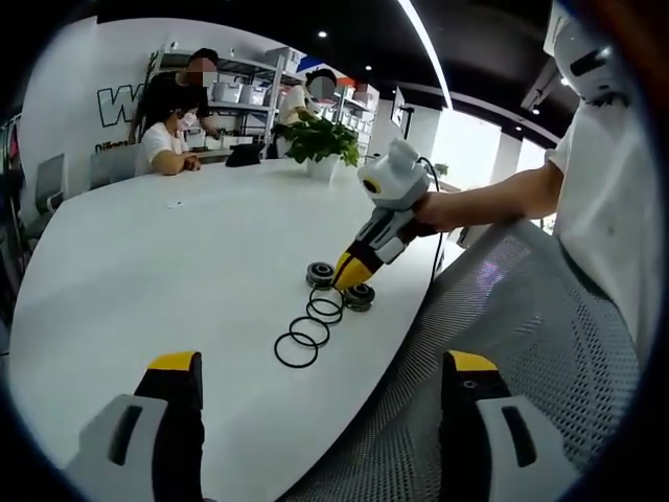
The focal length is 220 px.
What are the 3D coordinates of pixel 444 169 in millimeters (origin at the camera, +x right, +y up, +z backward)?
(2364, 1730, -3856)

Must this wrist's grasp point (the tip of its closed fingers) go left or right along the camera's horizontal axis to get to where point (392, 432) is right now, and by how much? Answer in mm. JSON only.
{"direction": "right", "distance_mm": 50}

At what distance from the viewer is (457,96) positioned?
3.405m

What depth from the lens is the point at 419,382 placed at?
0.589 feet

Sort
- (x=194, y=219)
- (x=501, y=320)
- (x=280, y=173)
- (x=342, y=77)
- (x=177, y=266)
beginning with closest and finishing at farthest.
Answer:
(x=501, y=320)
(x=177, y=266)
(x=194, y=219)
(x=280, y=173)
(x=342, y=77)

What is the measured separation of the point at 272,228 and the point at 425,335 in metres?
0.339

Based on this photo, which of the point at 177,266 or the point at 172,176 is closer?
the point at 177,266

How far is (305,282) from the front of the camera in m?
0.302

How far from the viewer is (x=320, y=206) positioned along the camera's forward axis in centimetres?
60.6

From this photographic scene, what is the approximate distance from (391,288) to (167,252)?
0.367 meters

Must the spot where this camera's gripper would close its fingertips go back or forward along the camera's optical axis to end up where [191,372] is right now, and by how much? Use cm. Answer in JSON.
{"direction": "back", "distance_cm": 4.2}

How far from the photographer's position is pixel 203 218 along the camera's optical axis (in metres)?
0.424

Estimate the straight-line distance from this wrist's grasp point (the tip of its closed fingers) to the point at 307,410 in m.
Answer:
0.083

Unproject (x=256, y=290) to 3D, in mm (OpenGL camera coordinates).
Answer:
(-93, -46, -269)

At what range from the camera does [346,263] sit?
282 millimetres

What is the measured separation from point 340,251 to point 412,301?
0.516 feet

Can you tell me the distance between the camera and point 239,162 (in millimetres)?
994

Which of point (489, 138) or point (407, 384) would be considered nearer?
point (407, 384)

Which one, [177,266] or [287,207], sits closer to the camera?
[177,266]

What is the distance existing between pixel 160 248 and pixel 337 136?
78.2 cm

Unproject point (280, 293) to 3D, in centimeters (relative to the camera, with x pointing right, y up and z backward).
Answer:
(-6.2, -5.0, -27.4)

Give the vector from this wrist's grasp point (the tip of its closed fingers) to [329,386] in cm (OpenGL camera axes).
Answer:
(-0.3, -6.1, -6.0)

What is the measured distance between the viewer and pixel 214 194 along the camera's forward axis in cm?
57.1

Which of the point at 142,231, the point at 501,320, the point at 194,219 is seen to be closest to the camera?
the point at 501,320

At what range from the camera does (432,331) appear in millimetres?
249

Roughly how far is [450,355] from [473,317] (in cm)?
14.8

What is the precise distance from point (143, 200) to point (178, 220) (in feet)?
0.799
